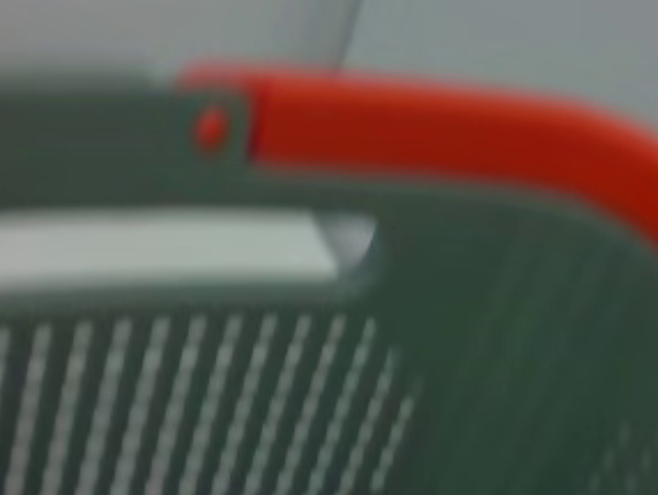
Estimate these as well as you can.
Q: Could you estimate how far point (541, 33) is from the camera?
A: 554 mm
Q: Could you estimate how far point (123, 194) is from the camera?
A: 340 mm
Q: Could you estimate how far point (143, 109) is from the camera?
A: 333 mm
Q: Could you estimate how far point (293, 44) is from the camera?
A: 676 mm
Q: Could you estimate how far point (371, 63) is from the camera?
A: 657 mm
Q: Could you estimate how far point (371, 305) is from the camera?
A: 403 mm
